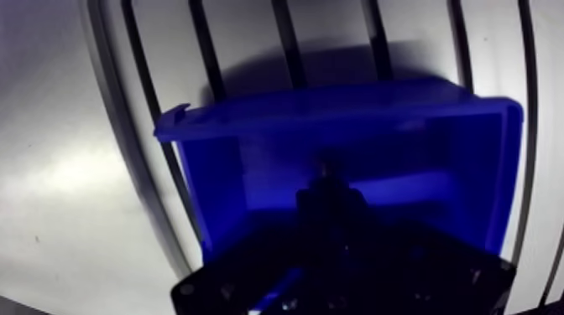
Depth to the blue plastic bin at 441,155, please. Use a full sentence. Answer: In this image, the depth of the blue plastic bin at 441,155 is roughly 0.178 meters.
